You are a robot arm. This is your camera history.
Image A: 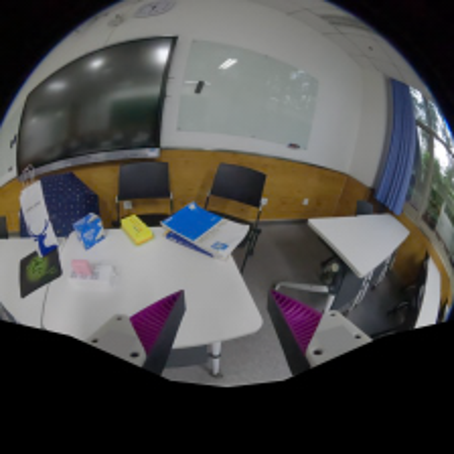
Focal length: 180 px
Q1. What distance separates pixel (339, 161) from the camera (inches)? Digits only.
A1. 85.9

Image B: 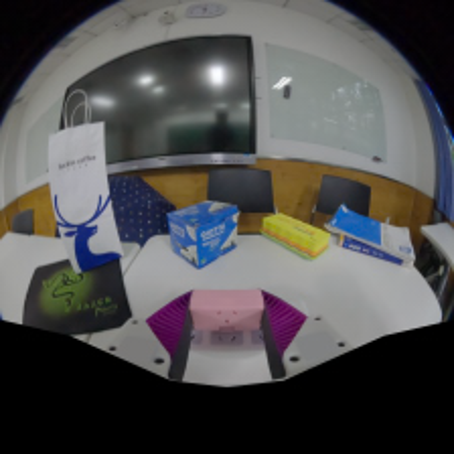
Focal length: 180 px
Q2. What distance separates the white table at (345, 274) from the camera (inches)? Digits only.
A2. 11.2

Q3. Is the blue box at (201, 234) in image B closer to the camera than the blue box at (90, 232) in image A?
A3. yes

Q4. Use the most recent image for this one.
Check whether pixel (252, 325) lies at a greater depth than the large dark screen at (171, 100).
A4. no

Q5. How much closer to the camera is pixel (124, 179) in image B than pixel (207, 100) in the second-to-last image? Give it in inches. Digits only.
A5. 11.2

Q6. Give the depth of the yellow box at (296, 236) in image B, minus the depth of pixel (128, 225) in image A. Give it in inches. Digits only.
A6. -10.6

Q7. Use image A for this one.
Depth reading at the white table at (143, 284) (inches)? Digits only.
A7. 18.7

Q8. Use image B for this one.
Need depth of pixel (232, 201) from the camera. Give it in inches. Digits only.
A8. 44.9

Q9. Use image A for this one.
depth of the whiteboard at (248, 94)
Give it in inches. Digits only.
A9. 51.9

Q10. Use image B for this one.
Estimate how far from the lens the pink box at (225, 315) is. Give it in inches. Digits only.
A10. 5.1

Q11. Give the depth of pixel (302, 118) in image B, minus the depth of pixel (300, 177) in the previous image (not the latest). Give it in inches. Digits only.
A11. -37.7

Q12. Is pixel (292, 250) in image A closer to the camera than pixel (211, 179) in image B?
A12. no

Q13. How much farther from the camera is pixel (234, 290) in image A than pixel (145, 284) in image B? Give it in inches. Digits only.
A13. 9.8

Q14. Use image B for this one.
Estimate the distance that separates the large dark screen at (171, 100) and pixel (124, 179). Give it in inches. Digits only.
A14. 25.3

